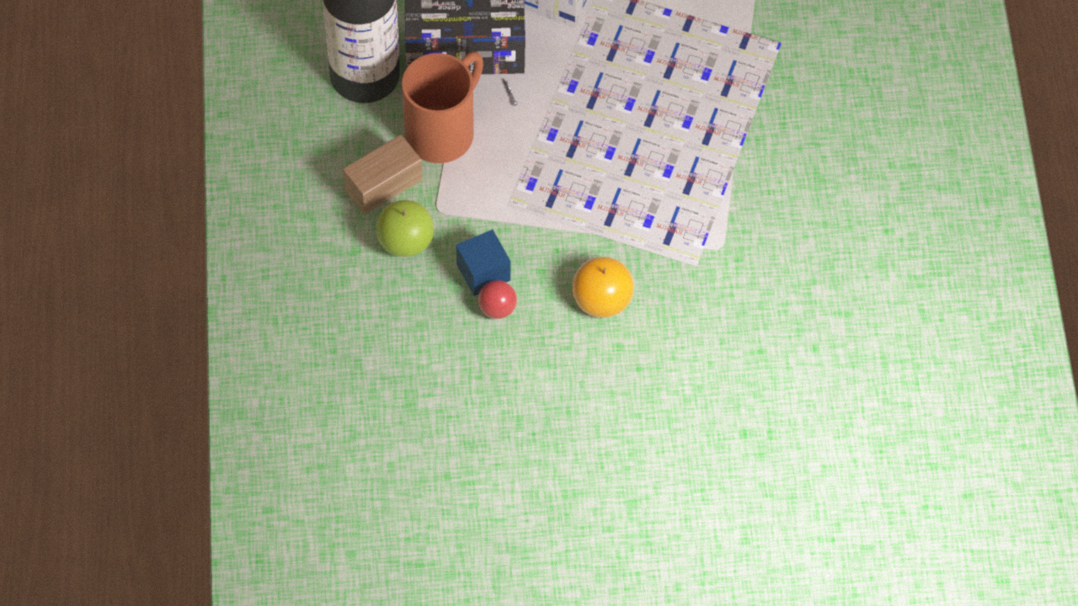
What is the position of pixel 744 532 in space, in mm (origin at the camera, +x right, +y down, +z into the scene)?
(203, 227, 2695)

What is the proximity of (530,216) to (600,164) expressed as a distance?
3.85 inches

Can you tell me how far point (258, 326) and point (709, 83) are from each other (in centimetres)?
55.9

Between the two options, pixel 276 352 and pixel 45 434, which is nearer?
pixel 276 352

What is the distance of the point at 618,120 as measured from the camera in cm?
291.7

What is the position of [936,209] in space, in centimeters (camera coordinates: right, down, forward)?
(41.9, -9.9, 287.4)

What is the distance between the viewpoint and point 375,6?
2771 millimetres

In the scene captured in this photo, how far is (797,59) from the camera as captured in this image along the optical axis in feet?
9.71

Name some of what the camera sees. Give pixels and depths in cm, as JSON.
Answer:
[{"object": "block", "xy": [382, 174], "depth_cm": 283.3}]

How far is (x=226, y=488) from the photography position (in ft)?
8.88

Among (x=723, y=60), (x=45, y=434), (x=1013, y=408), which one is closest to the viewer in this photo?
(x=1013, y=408)

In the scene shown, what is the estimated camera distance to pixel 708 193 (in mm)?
2876

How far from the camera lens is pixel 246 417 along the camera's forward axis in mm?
2745

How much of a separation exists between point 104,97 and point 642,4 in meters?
1.03

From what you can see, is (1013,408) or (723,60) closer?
(1013,408)

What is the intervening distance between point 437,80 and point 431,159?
0.08m

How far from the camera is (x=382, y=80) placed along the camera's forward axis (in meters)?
2.90

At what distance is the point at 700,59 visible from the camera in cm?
295.6
